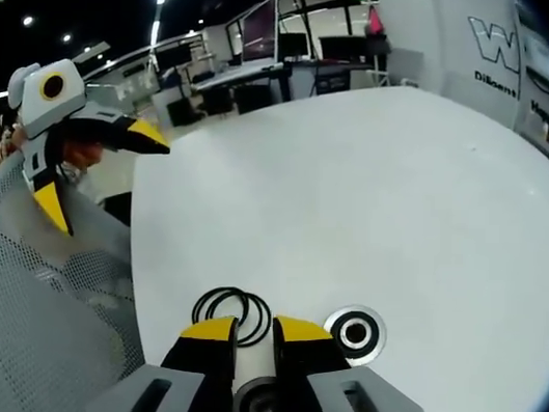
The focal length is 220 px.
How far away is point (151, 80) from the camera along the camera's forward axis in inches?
149.02

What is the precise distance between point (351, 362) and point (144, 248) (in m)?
0.223

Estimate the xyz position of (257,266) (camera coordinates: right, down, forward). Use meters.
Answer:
(-0.014, 0.051, 0.181)

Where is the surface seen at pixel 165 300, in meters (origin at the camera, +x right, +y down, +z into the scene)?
(-0.092, 0.082, 0.159)

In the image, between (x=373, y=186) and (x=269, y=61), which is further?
(x=269, y=61)

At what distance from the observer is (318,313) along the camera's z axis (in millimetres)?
142

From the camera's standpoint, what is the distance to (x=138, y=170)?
0.382m

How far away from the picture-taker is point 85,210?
0.201 metres

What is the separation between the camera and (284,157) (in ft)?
1.049

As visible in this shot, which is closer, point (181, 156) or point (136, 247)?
point (136, 247)

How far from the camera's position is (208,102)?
311.4cm

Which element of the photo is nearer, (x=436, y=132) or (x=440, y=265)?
(x=440, y=265)

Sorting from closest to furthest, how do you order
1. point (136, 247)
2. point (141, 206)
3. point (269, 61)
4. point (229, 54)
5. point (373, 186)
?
point (136, 247) < point (373, 186) < point (141, 206) < point (269, 61) < point (229, 54)

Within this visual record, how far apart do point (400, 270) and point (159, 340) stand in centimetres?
20.2

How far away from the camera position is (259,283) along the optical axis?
167mm

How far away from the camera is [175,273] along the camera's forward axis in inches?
7.15

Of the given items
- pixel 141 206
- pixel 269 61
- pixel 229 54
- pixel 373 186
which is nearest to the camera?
pixel 373 186

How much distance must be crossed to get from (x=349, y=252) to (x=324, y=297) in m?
0.048

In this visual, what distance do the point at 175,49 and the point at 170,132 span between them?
1411 mm

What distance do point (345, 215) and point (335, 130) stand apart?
231 mm

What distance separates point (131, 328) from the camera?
0.498 ft

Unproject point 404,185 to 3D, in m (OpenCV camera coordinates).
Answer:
(0.162, -0.026, 0.239)

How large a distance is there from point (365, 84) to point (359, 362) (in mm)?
2431
